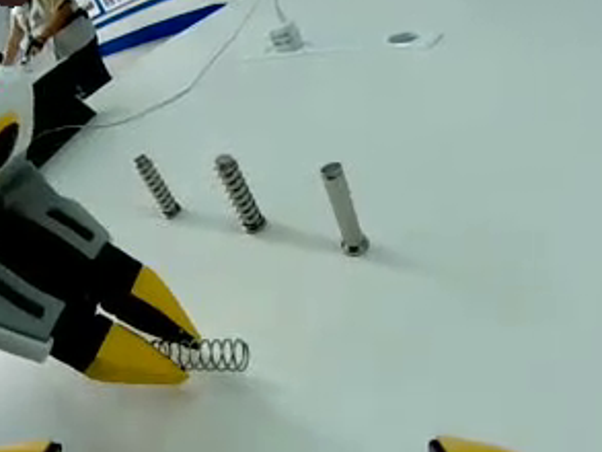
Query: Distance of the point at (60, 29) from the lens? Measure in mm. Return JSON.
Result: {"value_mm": 1988}
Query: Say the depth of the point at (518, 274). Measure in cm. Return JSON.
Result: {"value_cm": 20.4}
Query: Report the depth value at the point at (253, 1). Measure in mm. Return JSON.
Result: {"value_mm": 1031}
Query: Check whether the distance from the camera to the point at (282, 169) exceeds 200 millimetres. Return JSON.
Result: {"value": true}
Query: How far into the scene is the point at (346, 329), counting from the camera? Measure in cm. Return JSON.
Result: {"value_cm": 21.4}
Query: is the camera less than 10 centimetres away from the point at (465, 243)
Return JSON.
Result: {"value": false}
